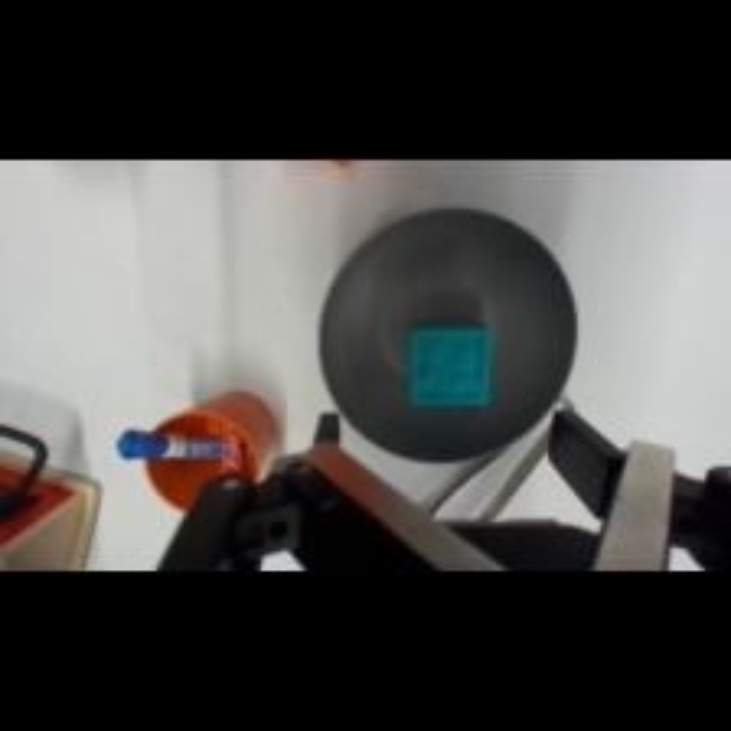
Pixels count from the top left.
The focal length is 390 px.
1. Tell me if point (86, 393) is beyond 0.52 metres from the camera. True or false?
false
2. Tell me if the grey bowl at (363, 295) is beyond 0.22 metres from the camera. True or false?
true
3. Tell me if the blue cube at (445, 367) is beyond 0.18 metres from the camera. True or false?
true
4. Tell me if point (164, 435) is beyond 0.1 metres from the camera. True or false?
true
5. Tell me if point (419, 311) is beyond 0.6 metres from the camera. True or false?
false
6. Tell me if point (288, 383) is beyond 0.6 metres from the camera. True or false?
false
